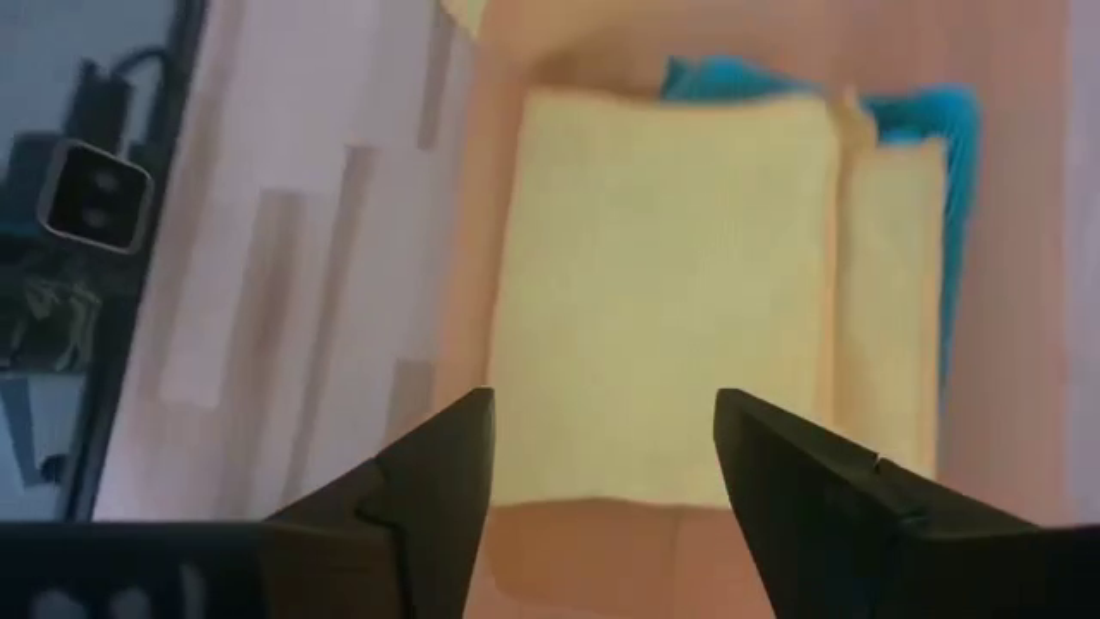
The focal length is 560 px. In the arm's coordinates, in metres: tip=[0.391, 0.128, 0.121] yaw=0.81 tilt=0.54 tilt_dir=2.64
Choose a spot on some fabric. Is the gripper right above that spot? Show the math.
Fabric: at (934, 112)
Where the gripper would land: (623, 403)
Error right in the picture ≈ 0.111 m
Error up in the picture ≈ 0.101 m
Picture right, in the arm's axes = (cos(yaw), sin(yaw)) = (cos(0.81), sin(0.81)) = (0.689, 0.724)
Picture up, in the arm's axes = (-sin(yaw), cos(yaw)) = (-0.724, 0.689)
Move = error right · picture right + error up · picture up = 0.111 · (0.689, 0.724) + 0.101 · (-0.724, 0.689) = (0.003, 0.150) m
Target = tip + move = (0.391, 0.128) + (0.003, 0.150) = (0.394, 0.278) m
Distance to move = √(0.003² + 0.150²) = 0.150 m
Lined up (within 0.02 m)? 0.150 ≥ 0.02, so no
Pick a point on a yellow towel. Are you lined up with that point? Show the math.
Yellow towel: at (666, 301)
Where the gripper would land: (623, 403)
Error right in the picture ≈ 0.017 m
Error up in the picture ≈ 0.037 m
Picture right, in the arm's axes = (cos(yaw), sin(yaw)) = (cos(0.81), sin(0.81)) = (0.689, 0.724)
Picture up, in the arm's axes = (-sin(yaw), cos(yaw)) = (-0.724, 0.689)
Move = error right · picture right + error up · picture up = 0.017 · (0.689, 0.724) + 0.037 · (-0.724, 0.689) = (-0.015, 0.038) m
Target = tip + move = (0.391, 0.128) + (-0.015, 0.038) = (0.376, 0.166) m
Distance to move = √((-0.015)² + 0.038²) = 0.041 m
Lined up (within 0.02 m)? 0.041 ≥ 0.02, so no
